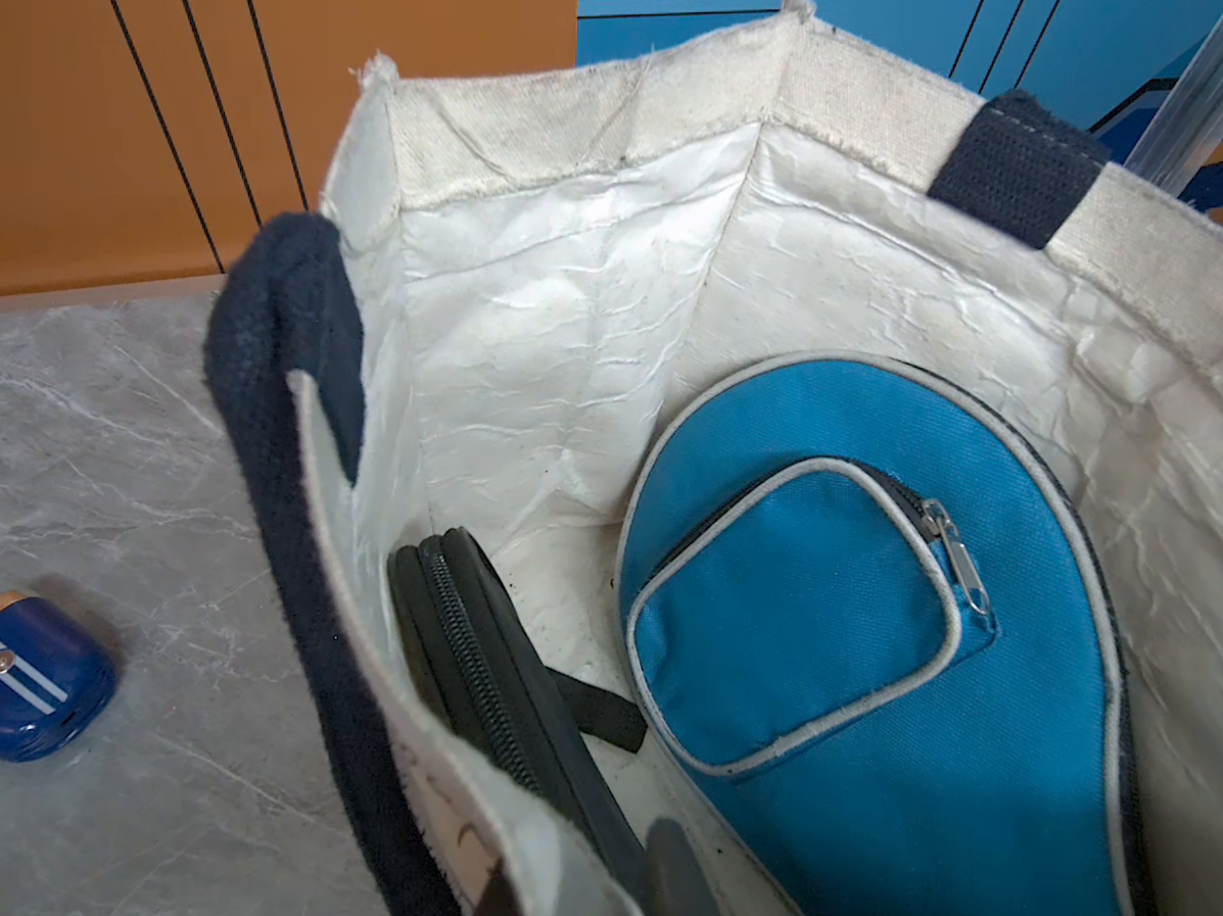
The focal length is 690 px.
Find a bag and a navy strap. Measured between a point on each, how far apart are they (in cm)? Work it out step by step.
Bag: at (575, 239), depth ≈ 21.5 cm
Navy strap: at (1019, 171), depth ≈ 20.2 cm
Offset across the image ≈ 13.2 cm
Depth offset = 21.5 − 20.2 = 1.3 cm
Straight-line distance = √(offset across the image² + depth offset²) = √(13.2² + 1.3²) = 13.3 cm
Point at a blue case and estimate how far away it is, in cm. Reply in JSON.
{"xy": [17, 677], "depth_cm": 29.4}
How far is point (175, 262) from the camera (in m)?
0.52
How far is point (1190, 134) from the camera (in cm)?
65.2
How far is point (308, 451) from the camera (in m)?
0.10
